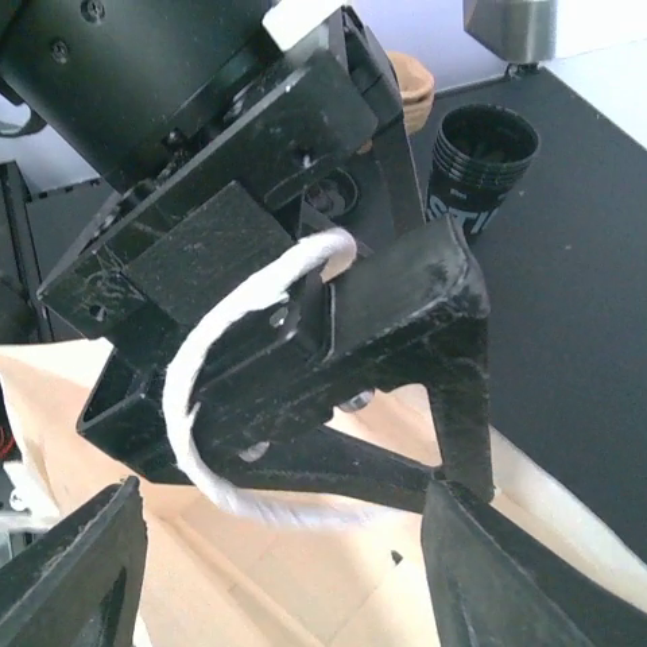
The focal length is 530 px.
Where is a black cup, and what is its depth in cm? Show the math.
Position in the image: (485, 144)
Endpoints: (434, 146), (513, 187)
Size in pixels = √((513 - 434)² + (187 - 146)²) = 89 px
Actual size ≈ 7.9 cm
Depth = focal length · actual size / size in pixels = 530 · 7.9 / 89 = 47.0 cm
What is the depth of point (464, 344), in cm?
7.4
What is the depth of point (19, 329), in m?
0.351
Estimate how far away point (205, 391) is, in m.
0.081
